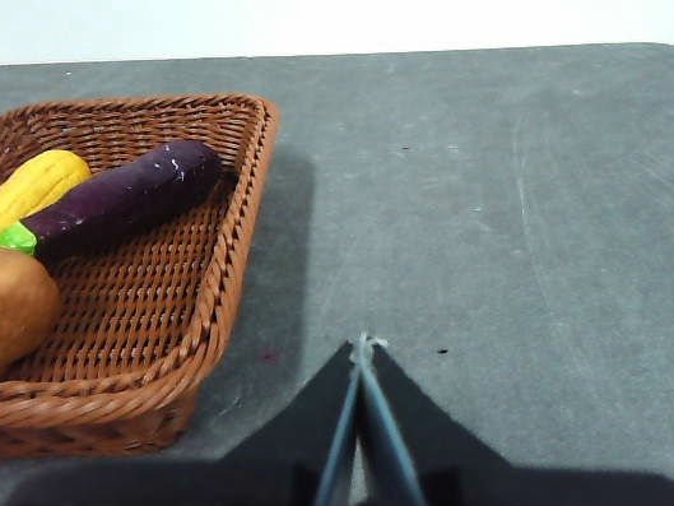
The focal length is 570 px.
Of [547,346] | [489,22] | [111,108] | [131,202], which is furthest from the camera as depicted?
[489,22]

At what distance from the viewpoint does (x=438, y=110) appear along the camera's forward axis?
1.823 feet

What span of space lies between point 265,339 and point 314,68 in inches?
17.92

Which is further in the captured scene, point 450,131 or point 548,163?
point 450,131

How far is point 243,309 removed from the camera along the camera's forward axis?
325 millimetres

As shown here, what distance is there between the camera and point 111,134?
1.381 feet

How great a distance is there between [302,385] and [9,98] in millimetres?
521

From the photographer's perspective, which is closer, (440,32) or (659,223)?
(659,223)

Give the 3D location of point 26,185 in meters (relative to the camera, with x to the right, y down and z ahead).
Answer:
(-0.177, -0.039, 0.339)

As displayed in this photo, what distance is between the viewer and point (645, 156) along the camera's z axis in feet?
1.498

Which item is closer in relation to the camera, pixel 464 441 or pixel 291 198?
pixel 464 441

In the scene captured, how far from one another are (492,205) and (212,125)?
0.210 m

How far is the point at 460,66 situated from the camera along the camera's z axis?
663mm

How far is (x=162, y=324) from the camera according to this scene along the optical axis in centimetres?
30.1

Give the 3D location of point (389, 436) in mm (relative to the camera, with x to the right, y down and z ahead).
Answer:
(8, 28, 89)

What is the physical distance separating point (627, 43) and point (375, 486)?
778 mm

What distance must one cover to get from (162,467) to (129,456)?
0.699ft

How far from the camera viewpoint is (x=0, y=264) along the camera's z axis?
256 millimetres

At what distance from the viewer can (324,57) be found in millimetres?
708

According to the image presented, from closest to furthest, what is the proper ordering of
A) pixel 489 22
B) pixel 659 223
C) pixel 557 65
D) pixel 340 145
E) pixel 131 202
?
pixel 131 202 < pixel 659 223 < pixel 340 145 < pixel 557 65 < pixel 489 22

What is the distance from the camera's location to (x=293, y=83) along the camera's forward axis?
0.634m

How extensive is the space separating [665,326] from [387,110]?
342mm

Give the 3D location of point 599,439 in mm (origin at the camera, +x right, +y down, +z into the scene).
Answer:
(113, 80, 244)
